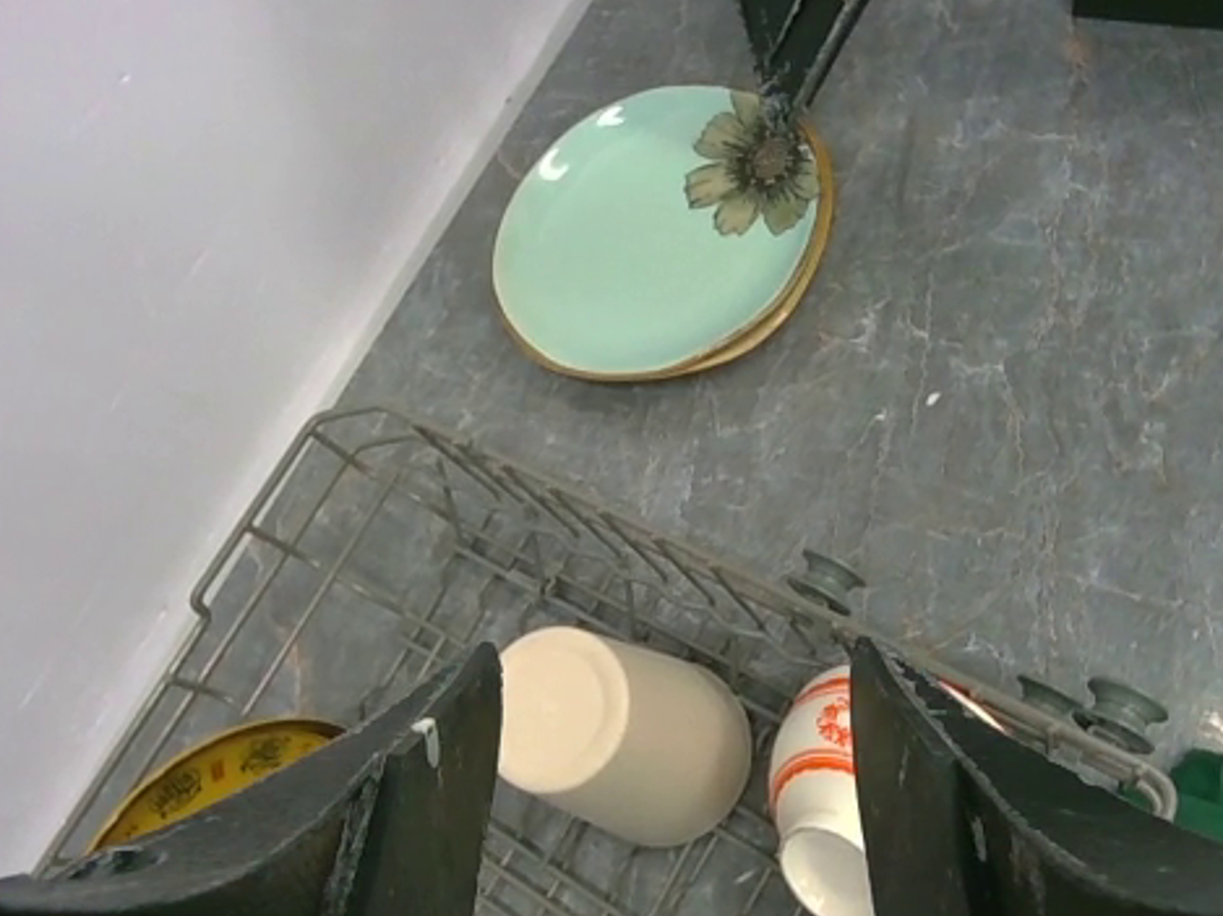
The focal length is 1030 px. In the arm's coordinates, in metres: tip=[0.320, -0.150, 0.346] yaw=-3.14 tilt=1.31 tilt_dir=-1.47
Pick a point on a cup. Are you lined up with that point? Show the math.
Cup: at (627, 734)
Where the gripper would land, going straight down: (950, 878)
Error right in the picture ≈ -0.092 m
Error up in the picture ≈ 0.040 m
Picture right, in the arm's axes = (cos(yaw), sin(yaw)) = (cos(-3.14), sin(-3.14)) = (-1.000, -0.002)
Picture up, in the arm's axes = (-sin(yaw), cos(yaw)) = (0.002, -1.000)
Move = error right × picture right + error up × picture up = -0.092 × (-1.000, -0.002) + 0.040 × (0.002, -1.000) = (0.092, -0.040) m
Goal = tip + move = (0.320, -0.150) + (0.092, -0.040) = (0.412, -0.190) m
Length of the move = √(0.092² + (-0.040)²) = 0.100 m
Lined up (within 0.02 m)? 0.100 ≥ 0.02, so no
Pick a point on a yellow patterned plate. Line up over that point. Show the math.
Yellow patterned plate: at (233, 760)
Where the gripper would land, going straight down: (950, 878)
Error right in the picture ≈ -0.290 m
Error up in the picture ≈ 0.049 m
Picture right, in the arm's axes = (cos(yaw), sin(yaw)) = (cos(-3.14), sin(-3.14)) = (-1.000, -0.002)
Picture up, in the arm's axes = (-sin(yaw), cos(yaw)) = (0.002, -1.000)
Move = error right × picture right + error up × picture up = -0.290 × (-1.000, -0.002) + 0.049 × (0.002, -1.000) = (0.290, -0.048) m
Goal = tip + move = (0.320, -0.150) + (0.290, -0.048) = (0.610, -0.198) m
Length of the move = √(0.290² + (-0.048)²) = 0.294 m
Lined up before moving (within 0.02 m)? 0.294 ≥ 0.02, so no
